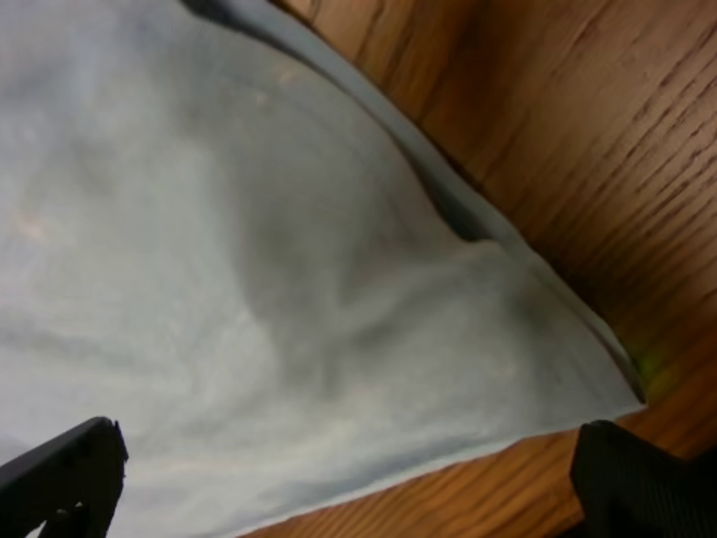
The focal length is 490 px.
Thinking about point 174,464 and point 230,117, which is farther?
point 174,464

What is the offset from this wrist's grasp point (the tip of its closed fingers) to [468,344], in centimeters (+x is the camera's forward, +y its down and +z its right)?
(4.8, -1.2, 3.4)

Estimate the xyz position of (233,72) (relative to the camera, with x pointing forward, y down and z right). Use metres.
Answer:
(0.105, -0.043, -0.027)

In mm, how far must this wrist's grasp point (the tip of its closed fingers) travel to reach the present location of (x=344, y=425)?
79

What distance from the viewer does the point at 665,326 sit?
0.430 feet

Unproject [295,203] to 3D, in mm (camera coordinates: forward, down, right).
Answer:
(124, -17, -16)

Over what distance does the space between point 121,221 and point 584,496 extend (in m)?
0.129

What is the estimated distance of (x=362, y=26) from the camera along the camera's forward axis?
0.098 meters

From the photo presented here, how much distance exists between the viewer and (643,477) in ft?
0.246

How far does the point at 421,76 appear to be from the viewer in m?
0.103

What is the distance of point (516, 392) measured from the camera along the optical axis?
152 mm

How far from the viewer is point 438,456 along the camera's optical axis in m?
0.175

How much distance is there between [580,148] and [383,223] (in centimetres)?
4.8

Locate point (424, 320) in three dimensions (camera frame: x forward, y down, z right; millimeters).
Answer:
(140, 15, 19)

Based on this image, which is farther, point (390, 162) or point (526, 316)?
point (526, 316)

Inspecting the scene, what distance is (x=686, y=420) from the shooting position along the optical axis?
14.2 cm

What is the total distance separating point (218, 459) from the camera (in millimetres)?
193

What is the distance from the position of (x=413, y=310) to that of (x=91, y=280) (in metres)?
0.098

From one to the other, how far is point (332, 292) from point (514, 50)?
76 millimetres

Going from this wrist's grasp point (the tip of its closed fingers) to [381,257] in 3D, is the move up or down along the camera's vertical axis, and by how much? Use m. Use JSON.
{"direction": "up", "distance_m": 0.037}

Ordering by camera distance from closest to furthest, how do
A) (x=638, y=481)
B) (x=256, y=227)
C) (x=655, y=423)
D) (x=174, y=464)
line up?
(x=638, y=481) < (x=256, y=227) < (x=655, y=423) < (x=174, y=464)

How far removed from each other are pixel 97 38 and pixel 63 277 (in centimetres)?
7.7

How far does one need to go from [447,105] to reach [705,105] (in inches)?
2.03

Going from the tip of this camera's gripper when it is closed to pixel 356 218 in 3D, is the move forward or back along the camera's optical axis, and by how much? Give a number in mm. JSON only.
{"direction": "forward", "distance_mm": 29}

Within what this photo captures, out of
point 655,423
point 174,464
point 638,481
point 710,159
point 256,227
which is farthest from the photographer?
point 174,464

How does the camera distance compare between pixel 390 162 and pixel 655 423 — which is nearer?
pixel 390 162

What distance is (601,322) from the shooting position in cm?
13.3
